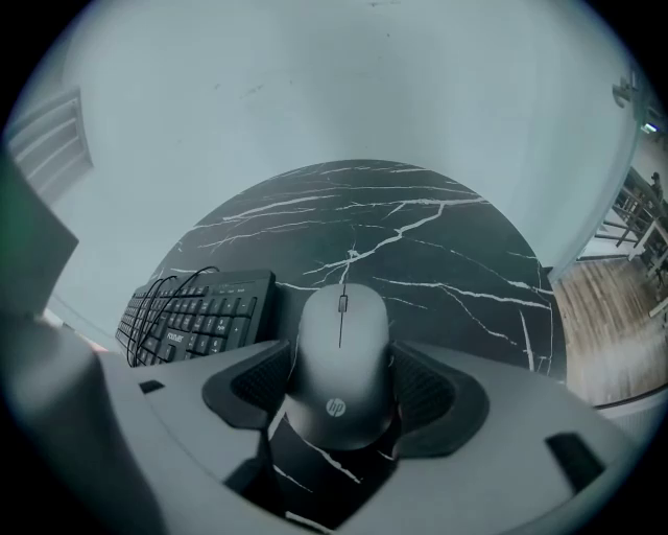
Input: Distance of the black marbled tabletop at pixel x=448, y=261 from the lens (cm)? Just the number.
Output: 13.8
Input: Distance of the keyboard at pixel x=204, y=312 from the lens (cm)? Just the number.
Output: 13.1
Input: Distance of the spot at x=450, y=226 from the lens (cm)? Just the number.
Output: 16.5
Input: Distance of the spot at x=262, y=281 from the lens (cm)? Just the number.
Output: 14.4
Input: Distance of the spot at x=320, y=412 from the lens (cm)? Just the number.
Output: 6.5
Input: Distance of the spot at x=330, y=152 from the lens (cm)? Just the number.
Output: 42.1
Input: Need the farther of the spot at x=384, y=166 and the spot at x=286, y=136 from the camera.
Output: spot at x=286, y=136
Input: What's the distance between the spot at x=330, y=152 and the black marbled tabletop at pixel x=448, y=261 (cm)? Just the number.
Output: 46.3
